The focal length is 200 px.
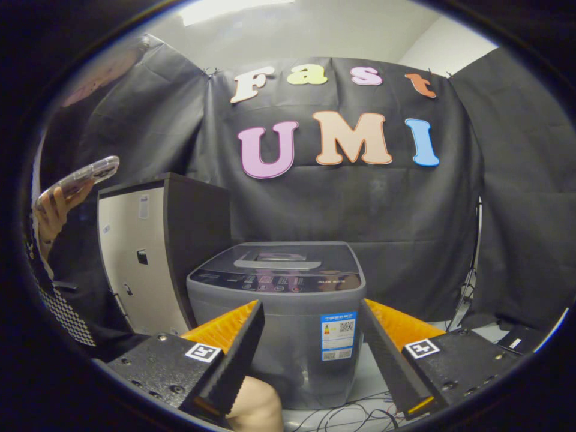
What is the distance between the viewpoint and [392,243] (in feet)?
2.393

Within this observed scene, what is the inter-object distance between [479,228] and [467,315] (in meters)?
0.580

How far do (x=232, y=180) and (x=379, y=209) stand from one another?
2.191 ft

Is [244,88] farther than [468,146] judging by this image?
Yes

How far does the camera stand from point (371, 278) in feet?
2.459

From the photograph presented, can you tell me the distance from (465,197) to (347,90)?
832 millimetres

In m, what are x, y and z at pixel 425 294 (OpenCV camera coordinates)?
(0.645, 0.434, 0.697)

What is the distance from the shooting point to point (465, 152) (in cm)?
62.3

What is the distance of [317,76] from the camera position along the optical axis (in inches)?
30.74

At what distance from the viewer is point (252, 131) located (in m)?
0.846

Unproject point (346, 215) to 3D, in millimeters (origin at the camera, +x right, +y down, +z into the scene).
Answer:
(234, -2, 768)

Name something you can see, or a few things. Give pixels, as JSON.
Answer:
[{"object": "phone", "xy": [83, 176]}, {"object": "grey top-loading washing machine", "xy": [286, 312]}, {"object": "tall cabinet", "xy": [156, 251]}]

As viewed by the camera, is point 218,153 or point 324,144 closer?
point 324,144

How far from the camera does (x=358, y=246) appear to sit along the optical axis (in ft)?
2.493

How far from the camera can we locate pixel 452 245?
26.21 inches

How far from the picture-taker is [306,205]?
80.2 cm

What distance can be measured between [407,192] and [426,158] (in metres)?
0.222

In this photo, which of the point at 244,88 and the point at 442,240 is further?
the point at 244,88
